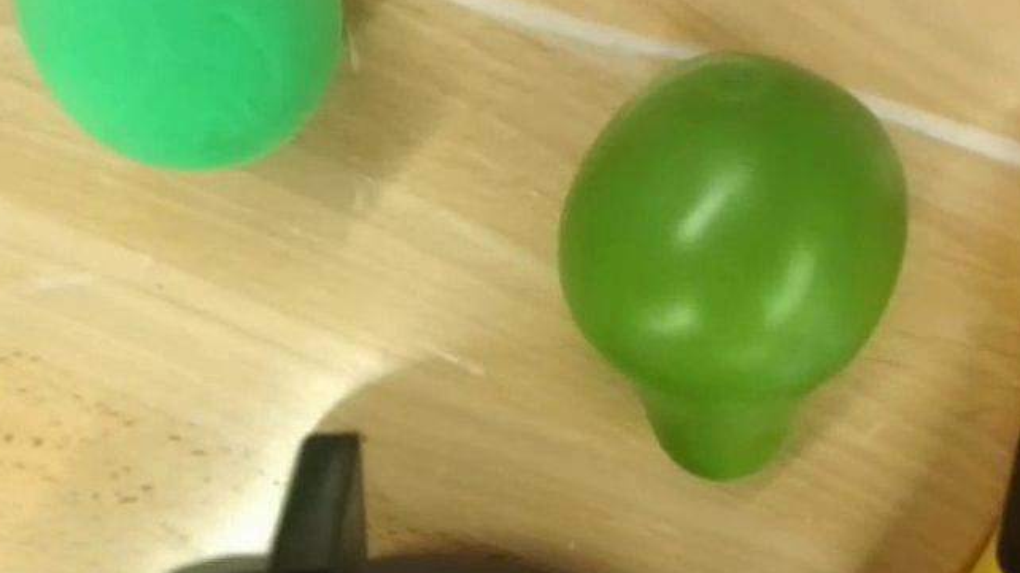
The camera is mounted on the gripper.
In the frame, which way do you look from the green ball to find the pear: down or up?
A) up
B) down
B
Going by the image alone, is the green ball on the right or the left of the pear?
A) right
B) left
B
With the gripper camera view in mind, would the pear be narrower than 7.9 cm?
A) No
B) Yes
B
